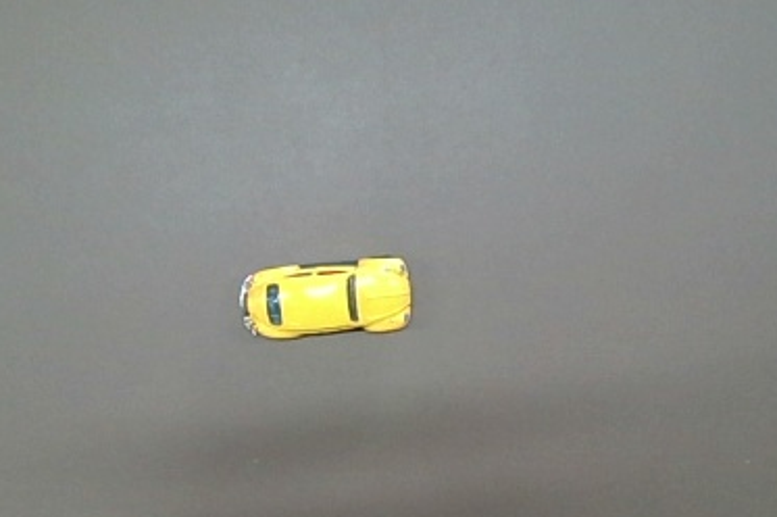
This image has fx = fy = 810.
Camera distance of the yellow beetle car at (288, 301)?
approximately 509 mm
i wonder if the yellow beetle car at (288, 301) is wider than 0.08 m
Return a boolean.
false
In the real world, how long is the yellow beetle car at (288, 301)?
approximately 111 mm
